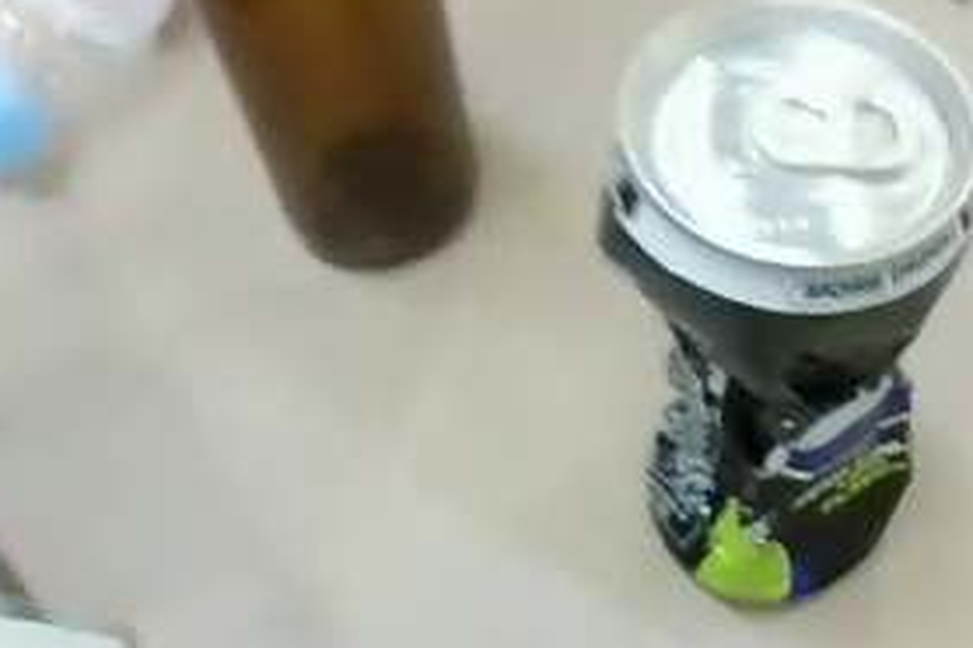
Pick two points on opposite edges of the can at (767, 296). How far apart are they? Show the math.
Real size: about 4.5 cm
Endpoints: (631, 275), (925, 321)
Size in pixels = sqrt((925 - 631)^2 + (321 - 275)^2) = 298 px
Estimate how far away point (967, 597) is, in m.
0.267
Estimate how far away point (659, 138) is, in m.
0.178
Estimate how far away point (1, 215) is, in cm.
36.1
